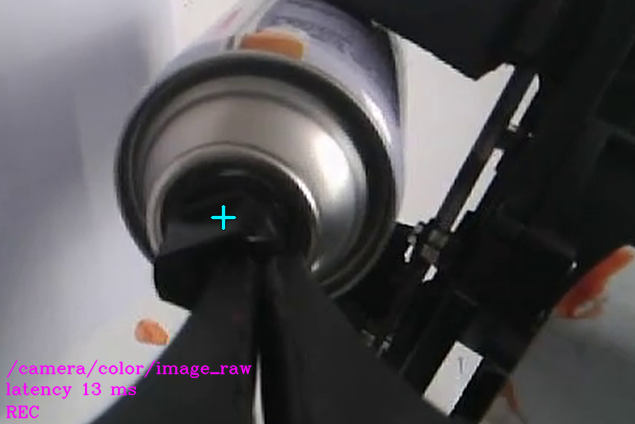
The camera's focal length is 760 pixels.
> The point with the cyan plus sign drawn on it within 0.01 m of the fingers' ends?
No.
